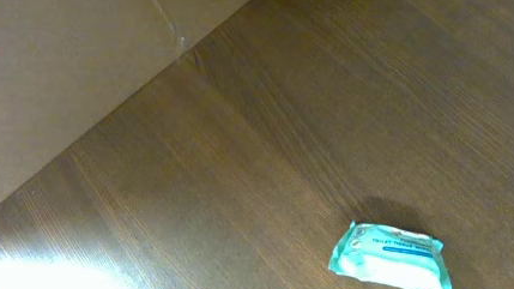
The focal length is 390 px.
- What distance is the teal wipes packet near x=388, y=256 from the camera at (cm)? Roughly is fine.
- 39 centimeters
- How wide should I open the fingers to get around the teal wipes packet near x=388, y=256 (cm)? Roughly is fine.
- 6 centimeters
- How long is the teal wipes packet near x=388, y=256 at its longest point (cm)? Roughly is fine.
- 11 centimeters
